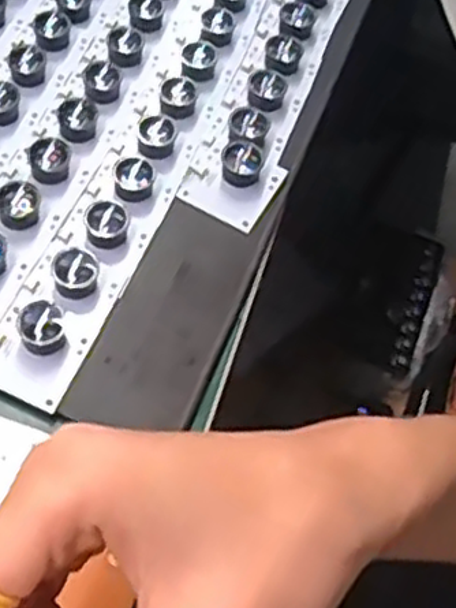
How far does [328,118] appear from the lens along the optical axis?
3.386 feet

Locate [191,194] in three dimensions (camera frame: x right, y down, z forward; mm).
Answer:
(-19, -59, 459)

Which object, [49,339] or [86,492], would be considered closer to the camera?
[86,492]

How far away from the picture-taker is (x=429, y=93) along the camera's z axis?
3.024 feet

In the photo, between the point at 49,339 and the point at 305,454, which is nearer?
the point at 305,454

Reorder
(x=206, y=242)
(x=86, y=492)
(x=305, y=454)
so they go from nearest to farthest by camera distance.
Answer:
(x=86, y=492), (x=305, y=454), (x=206, y=242)

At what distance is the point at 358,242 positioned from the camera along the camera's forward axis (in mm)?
1063

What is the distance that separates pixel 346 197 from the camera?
1114 mm

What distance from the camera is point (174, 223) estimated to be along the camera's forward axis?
0.449 meters

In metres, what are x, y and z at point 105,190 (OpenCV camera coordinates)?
(-0.065, -0.060, 0.448)

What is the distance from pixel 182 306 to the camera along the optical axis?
1.401 ft

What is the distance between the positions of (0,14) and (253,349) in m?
0.569

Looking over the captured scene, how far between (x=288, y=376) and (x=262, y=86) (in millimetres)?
552

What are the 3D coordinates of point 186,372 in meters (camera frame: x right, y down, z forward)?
(-0.020, 0.031, 0.408)

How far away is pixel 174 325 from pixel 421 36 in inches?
21.49

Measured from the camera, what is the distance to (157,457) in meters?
0.225

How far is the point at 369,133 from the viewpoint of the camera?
1043 millimetres

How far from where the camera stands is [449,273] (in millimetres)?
1117

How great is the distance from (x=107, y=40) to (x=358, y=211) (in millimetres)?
661

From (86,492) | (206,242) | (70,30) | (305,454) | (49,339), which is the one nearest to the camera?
(86,492)

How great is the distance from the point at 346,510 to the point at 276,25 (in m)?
0.365

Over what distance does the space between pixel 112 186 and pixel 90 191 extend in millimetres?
12
